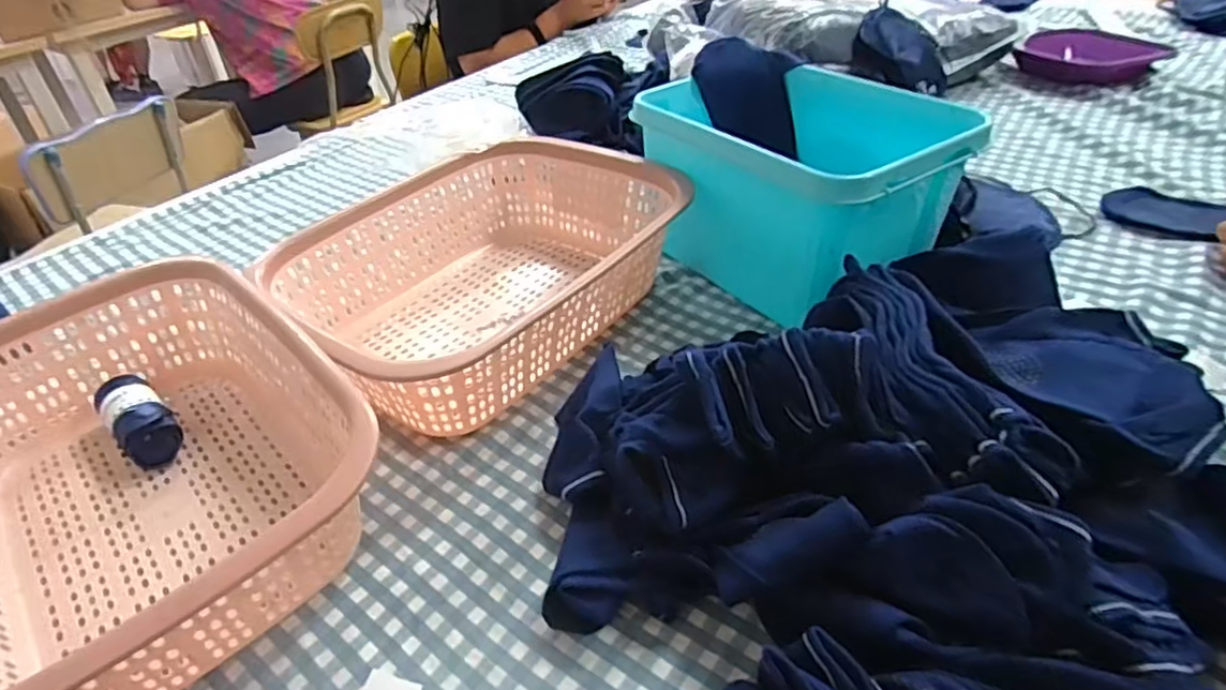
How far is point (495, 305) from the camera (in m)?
0.59
